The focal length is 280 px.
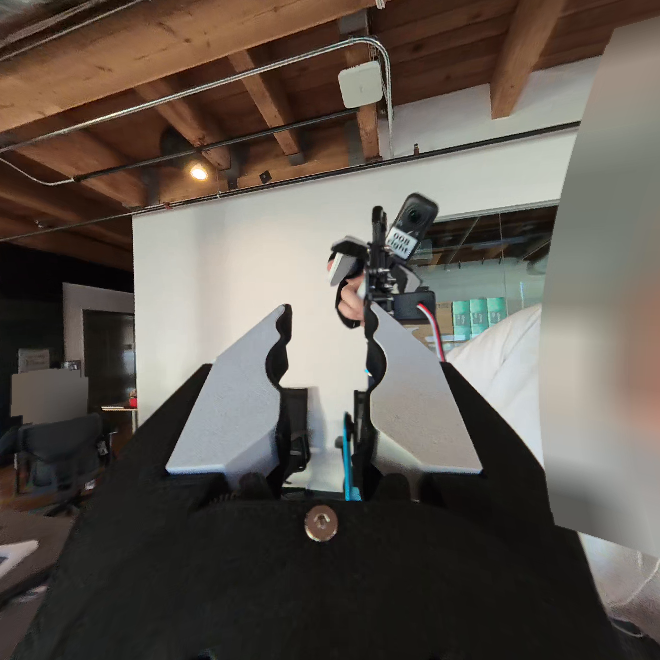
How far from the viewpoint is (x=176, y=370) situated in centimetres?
291.1

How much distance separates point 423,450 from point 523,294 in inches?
192.69

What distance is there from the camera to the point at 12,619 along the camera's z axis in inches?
14.76

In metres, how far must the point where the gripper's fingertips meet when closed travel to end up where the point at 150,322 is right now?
3.459

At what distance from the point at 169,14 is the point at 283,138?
115.4 cm

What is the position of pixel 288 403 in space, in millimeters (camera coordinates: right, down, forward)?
(-375, 667, 2504)

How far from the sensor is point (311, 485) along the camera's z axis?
2.535 meters

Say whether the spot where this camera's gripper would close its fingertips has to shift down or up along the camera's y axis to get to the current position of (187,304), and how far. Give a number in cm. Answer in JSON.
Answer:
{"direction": "up", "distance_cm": 24.9}

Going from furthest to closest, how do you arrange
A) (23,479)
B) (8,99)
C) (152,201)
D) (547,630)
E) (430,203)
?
(152,201), (23,479), (8,99), (430,203), (547,630)

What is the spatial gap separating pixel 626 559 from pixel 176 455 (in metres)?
0.455

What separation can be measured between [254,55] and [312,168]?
98.3cm

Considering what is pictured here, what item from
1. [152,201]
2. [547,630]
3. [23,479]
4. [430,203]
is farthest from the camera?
[152,201]

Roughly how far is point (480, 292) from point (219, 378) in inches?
191.24

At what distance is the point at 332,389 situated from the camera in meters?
2.507

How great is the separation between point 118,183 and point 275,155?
1623 mm

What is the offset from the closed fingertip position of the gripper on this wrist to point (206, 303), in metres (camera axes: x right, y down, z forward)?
(-1.267, -0.258, 2.679)

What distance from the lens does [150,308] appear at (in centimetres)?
300.9

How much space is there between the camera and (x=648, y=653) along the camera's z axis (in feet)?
0.967

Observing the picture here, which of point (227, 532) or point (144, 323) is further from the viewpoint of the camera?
point (144, 323)

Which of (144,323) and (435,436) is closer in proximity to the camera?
(435,436)

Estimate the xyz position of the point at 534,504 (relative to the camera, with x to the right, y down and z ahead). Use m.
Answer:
(0.041, 0.035, 0.056)

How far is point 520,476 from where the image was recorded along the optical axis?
0.199 ft

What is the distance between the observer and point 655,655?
0.292 metres

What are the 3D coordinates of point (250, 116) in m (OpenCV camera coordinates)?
(-0.700, -1.891, 2.447)

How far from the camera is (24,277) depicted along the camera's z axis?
3956 millimetres

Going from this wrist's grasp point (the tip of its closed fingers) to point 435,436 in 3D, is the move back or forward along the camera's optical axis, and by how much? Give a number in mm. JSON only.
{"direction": "back", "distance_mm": 83}
